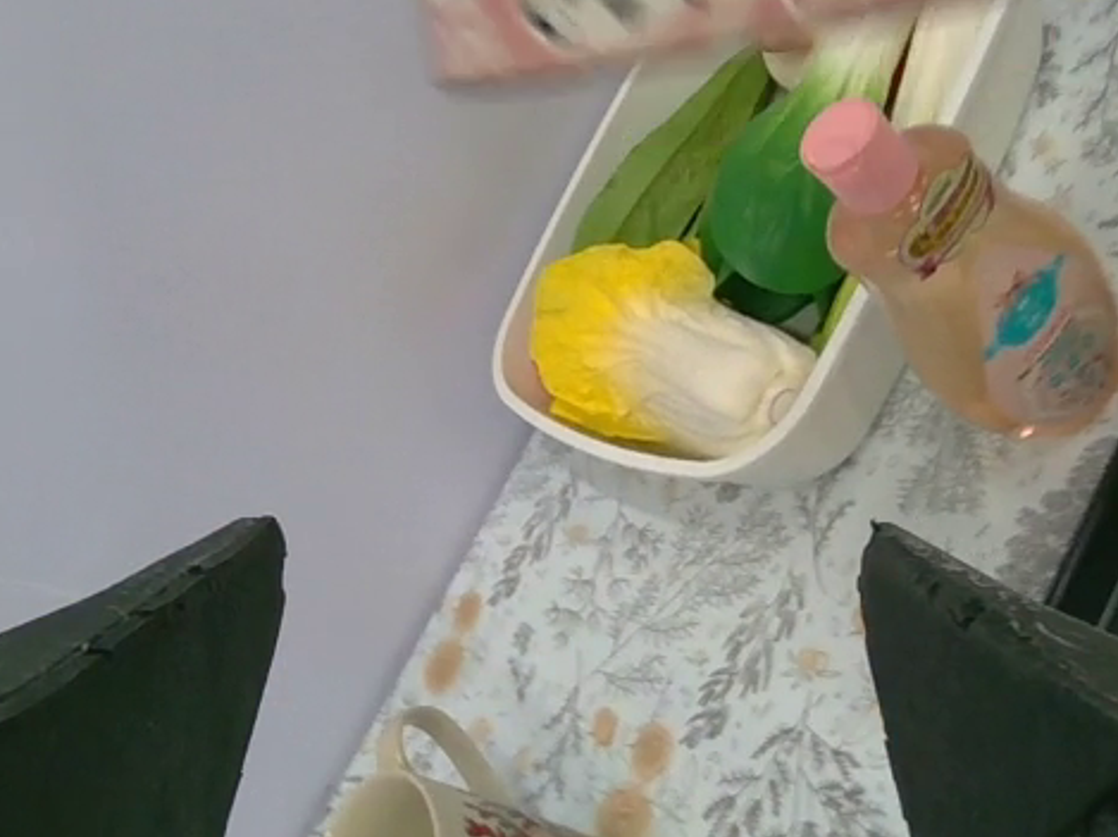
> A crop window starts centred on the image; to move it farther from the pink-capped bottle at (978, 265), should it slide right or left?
Left
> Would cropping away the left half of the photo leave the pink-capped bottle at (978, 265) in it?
Yes
